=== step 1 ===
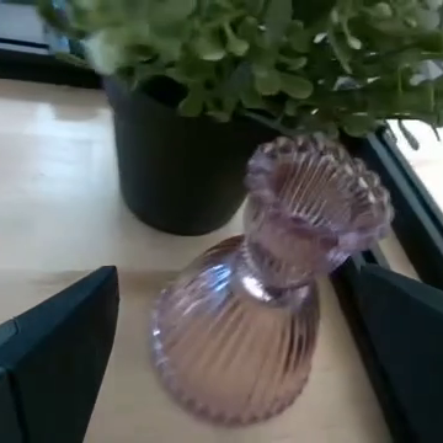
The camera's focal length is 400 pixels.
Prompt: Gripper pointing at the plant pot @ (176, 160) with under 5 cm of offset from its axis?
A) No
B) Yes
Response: B

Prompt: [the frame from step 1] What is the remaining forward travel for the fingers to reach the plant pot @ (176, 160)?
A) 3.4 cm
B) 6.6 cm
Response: B

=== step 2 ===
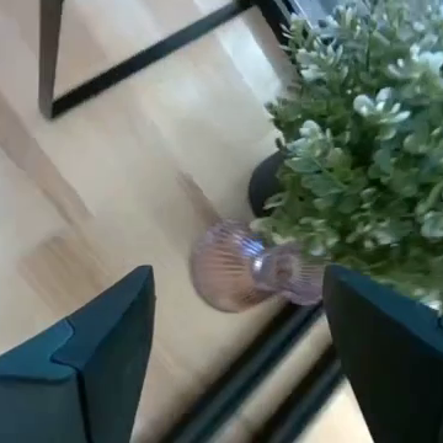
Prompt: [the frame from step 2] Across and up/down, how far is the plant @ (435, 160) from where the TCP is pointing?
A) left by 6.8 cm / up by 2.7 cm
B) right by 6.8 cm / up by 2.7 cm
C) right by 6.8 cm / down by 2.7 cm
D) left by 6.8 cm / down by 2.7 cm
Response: B

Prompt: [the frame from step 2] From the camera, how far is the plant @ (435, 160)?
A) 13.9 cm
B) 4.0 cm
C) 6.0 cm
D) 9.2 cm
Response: A

